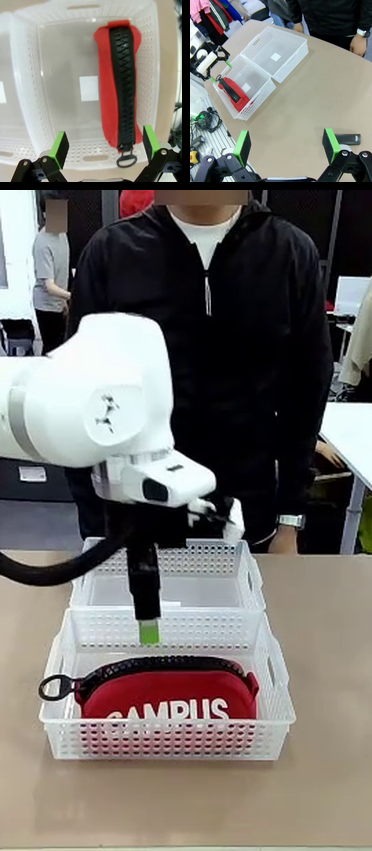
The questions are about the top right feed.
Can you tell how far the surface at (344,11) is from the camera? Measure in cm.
Looks like 50.7 cm.

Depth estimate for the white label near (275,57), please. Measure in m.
Around 0.661 m.

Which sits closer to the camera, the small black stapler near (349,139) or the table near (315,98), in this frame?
The small black stapler is closer to the camera.

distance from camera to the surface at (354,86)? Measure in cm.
Depth: 43.9 cm.

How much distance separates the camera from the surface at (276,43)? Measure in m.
It's about 0.707 m away.

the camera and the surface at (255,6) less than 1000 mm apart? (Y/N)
N.

